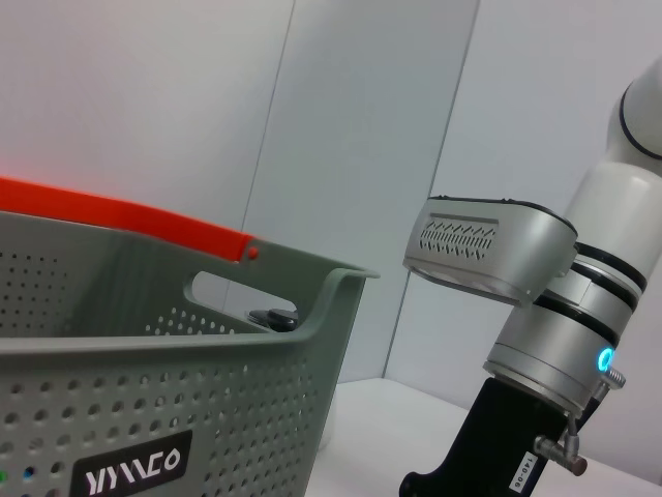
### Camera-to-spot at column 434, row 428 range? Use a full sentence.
The distance between the camera and the spot at column 434, row 428 comes out to 78.1 cm.

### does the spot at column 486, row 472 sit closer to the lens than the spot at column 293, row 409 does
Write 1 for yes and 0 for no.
0

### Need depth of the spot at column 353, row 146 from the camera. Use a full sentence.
The spot at column 353, row 146 is at a depth of 76.9 cm.

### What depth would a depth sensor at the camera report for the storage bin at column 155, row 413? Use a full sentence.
The image puts the storage bin at column 155, row 413 at a depth of 25.8 cm.

